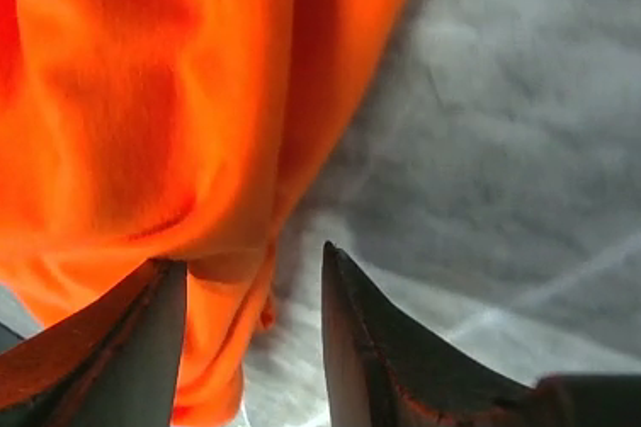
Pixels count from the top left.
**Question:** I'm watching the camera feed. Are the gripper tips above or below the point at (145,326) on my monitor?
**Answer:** Above.

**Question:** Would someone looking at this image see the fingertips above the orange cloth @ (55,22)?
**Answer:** No.

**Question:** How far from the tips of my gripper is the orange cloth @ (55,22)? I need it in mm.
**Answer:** 67 mm.

